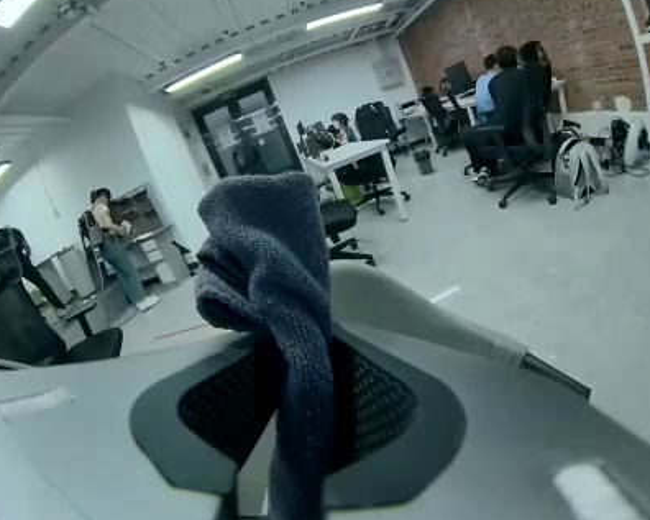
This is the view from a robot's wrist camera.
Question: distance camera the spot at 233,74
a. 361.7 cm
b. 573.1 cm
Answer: a. 361.7 cm

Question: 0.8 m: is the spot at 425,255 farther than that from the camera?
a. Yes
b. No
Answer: a. Yes

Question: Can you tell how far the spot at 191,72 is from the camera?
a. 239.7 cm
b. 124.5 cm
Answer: a. 239.7 cm

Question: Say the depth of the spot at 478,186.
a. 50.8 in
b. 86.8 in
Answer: b. 86.8 in

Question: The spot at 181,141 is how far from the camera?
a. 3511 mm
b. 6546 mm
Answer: a. 3511 mm

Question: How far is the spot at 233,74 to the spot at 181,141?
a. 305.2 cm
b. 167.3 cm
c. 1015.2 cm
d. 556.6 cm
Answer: b. 167.3 cm

